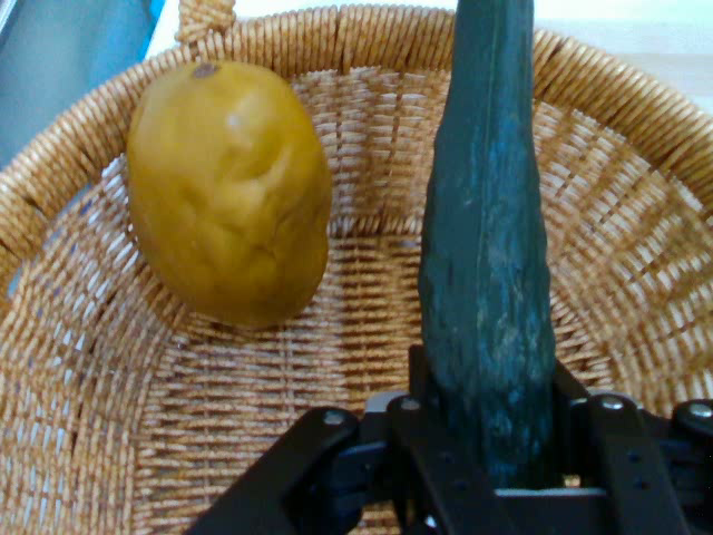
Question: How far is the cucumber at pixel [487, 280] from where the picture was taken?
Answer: About 14.9 centimetres.

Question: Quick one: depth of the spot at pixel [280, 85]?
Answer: 19.6 centimetres from the camera.

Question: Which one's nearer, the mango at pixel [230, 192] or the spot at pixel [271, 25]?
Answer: The closer one is the mango at pixel [230, 192].

